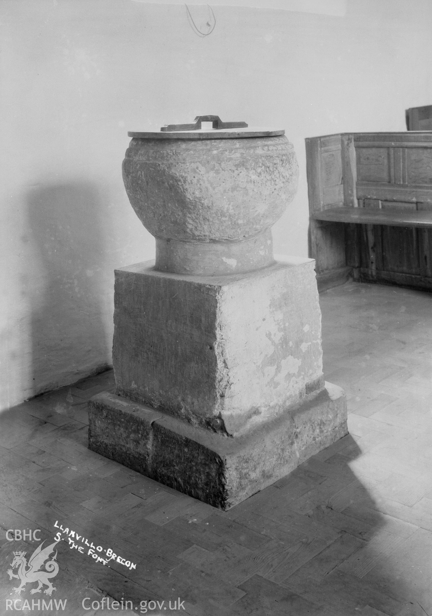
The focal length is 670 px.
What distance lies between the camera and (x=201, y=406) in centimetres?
251

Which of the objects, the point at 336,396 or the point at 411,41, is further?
the point at 411,41

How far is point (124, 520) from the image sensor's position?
2.35m

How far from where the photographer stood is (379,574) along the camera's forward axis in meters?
2.02

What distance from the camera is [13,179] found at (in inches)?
128

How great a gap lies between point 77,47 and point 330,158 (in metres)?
2.31

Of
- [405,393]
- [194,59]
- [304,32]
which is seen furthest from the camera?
[304,32]

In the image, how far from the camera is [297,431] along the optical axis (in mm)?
2676

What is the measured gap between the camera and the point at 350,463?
2.69m

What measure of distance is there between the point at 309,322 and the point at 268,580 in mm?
1096

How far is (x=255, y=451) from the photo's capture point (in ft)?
8.17

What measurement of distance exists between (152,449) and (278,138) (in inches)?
51.0

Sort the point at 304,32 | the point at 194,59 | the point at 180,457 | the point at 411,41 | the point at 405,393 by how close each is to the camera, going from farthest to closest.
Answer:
the point at 411,41, the point at 304,32, the point at 194,59, the point at 405,393, the point at 180,457

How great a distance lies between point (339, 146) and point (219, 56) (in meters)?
1.40

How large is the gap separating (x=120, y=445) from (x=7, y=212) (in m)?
1.31

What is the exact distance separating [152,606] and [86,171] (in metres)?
2.34

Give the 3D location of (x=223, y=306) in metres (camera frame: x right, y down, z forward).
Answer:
(0.03, -0.01, 2.39)

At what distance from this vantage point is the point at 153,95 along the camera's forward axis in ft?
12.5

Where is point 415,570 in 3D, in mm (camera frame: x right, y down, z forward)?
(608, 800, 2029)

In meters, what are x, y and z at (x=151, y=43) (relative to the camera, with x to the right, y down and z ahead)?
(-0.36, -1.49, 3.74)

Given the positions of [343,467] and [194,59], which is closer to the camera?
[343,467]

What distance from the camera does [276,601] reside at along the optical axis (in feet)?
6.31

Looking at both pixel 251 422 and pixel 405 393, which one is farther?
pixel 405 393
